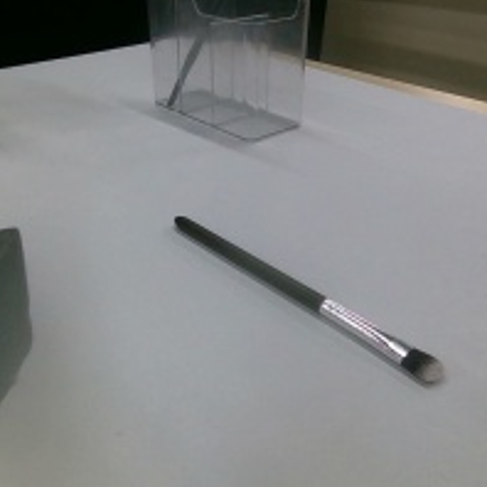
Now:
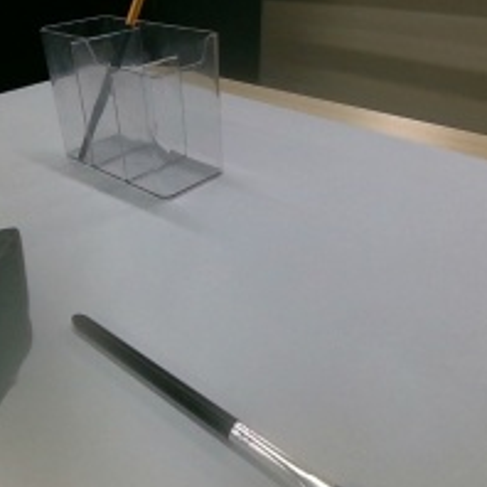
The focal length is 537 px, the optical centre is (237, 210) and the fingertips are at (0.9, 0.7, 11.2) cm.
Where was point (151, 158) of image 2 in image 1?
[234, 110]
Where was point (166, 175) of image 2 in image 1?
[249, 123]
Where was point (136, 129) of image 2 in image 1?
[221, 84]
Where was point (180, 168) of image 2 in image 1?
[262, 119]
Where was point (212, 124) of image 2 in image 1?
[295, 79]
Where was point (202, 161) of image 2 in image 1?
[282, 115]
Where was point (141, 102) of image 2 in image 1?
[230, 55]
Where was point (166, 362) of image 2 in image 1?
[259, 255]
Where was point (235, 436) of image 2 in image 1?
[324, 309]
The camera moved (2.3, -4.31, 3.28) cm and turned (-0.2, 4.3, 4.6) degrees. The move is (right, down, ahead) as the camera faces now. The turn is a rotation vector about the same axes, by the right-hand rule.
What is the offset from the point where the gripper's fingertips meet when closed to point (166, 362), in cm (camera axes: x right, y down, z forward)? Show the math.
In image 1: (259, 255)
Lens distortion: small
Corrected for the turn = (259, 255) rotated by (0.2, -4.3, -4.6) degrees = (222, 253)
Disparity in y = 253 - 362 = -109 px
Pixels from centre = 253 - 210 = 43 px
Depth = (focal length * move down - pixels from centre * move ahead) / disparity = (537 * (-4.31) - 43 * 3.28) / (-109) = (-2314.47 - 141.04) / (-109) = -2455.51 / (-109) = 22.5 cm
Right of the camera = (x - centre x) * depth / focal length = (166 - 237) * 22.5 / 537 = -3.0 cm
Down from the camera = (y - centre y) * depth / focal length = (362 - 210) * 22.5 / 537 = 6.4 cm
From the fingertips = (right, down, depth) - fingertips = (-3.0, 6.4, 22.5) - (0.9, 0.7, 11.2) = (-3.9, 5.7, 11.3) cm
Would the fingertips close on that exact spot? no
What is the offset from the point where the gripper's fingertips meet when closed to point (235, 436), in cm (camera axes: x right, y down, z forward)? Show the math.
In image 1: (324, 309)
Lens distortion: small
Corrected for the turn = (324, 309) rotated by (0.2, -4.3, -4.6) degrees = (291, 300)
Disparity in y = 300 - 436 = -136 px
Pixels from centre = 300 - 210 = 90 px
Depth = (focal length * move down - pixels from centre * move ahead) / disparity = (537 * (-4.31) - 90 * 3.28) / (-136) = (-2314.47 - 295.2) / (-136) = -2609.67 / (-136) = 19.2 cm
Right of the camera = (x - centre x) * depth / focal length = (235 - 237) * 19.2 / 537 = -0.1 cm
Down from the camera = (y - centre y) * depth / focal length = (436 - 210) * 19.2 / 537 = 8.1 cm
From the fingertips = (right, down, depth) - fingertips = (-0.1, 8.1, 19.2) - (0.9, 0.7, 11.2) = (-1.0, 7.4, 8.0) cm
Would the fingertips close on that exact spot? no
